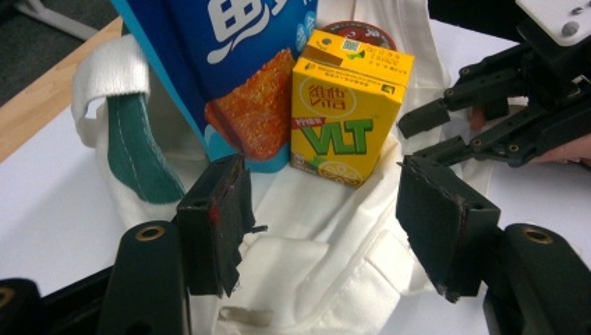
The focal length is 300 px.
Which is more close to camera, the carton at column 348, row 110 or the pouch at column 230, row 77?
Of the carton at column 348, row 110 and the pouch at column 230, row 77, the shallower in depth is the pouch.
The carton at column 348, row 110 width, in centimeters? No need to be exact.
Width-wise, the carton at column 348, row 110 comes in at 6 cm.
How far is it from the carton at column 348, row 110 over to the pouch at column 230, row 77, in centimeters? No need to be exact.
The real-world distance between the carton at column 348, row 110 and the pouch at column 230, row 77 is approximately 7 cm.
